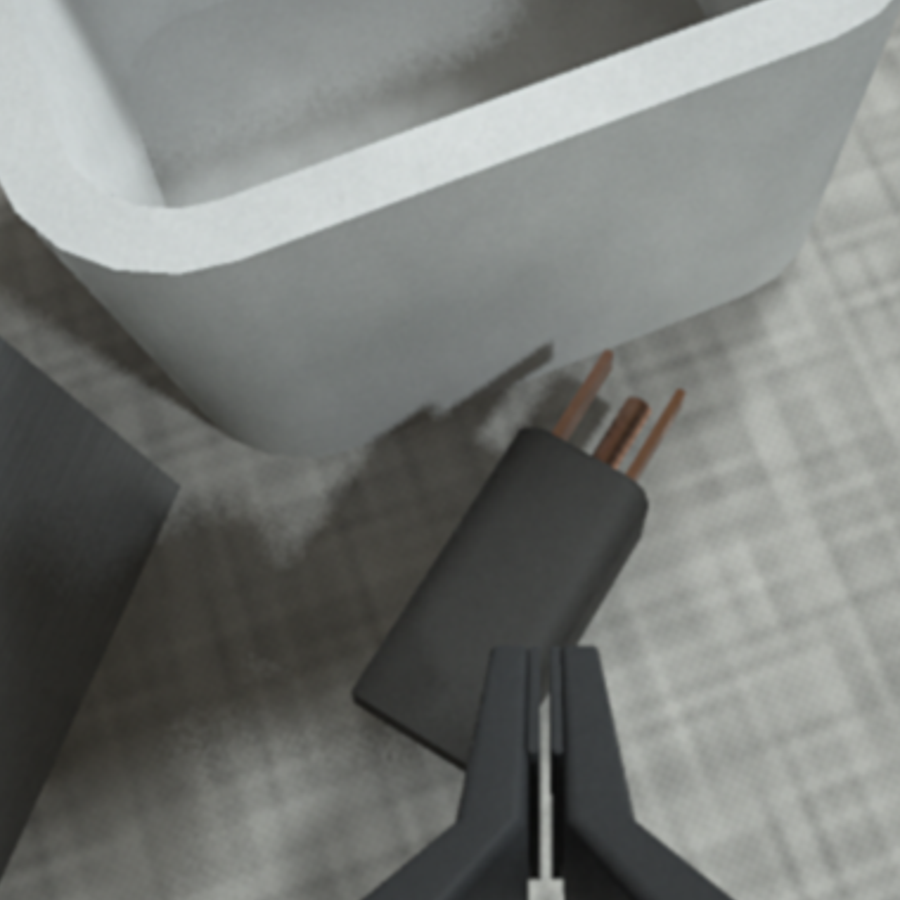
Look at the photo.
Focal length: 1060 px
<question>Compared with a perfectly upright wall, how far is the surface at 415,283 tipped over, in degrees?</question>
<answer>0</answer>
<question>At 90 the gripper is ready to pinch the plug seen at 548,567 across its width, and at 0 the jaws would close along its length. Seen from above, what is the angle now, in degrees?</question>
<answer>59</answer>
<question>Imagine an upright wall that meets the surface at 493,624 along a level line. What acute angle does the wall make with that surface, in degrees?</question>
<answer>90</answer>
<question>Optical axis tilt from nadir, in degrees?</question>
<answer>20</answer>
